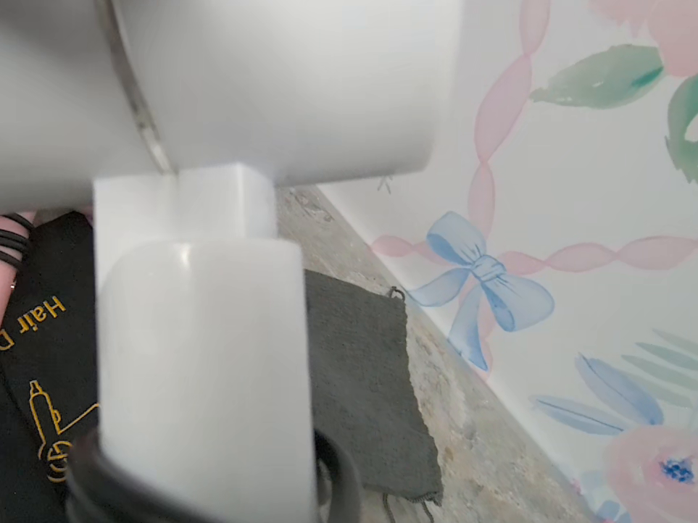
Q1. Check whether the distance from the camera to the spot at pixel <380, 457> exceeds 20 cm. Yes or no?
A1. yes

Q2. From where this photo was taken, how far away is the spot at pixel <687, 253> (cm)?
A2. 48.3 cm

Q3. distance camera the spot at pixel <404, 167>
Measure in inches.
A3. 3.3 in

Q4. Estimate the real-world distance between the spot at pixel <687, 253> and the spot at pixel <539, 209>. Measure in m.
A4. 0.114 m

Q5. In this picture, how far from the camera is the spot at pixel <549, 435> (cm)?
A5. 59.1 cm

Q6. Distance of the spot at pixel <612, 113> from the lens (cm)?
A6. 47.0 cm

